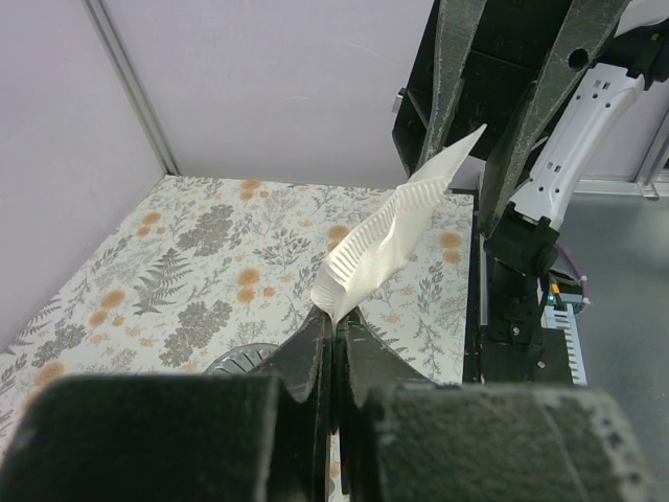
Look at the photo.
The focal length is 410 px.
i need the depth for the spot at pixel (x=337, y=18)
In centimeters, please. Looks like 70cm.
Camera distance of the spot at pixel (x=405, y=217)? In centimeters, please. Looks like 12cm.
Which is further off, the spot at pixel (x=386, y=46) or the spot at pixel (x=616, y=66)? Farther: the spot at pixel (x=386, y=46)
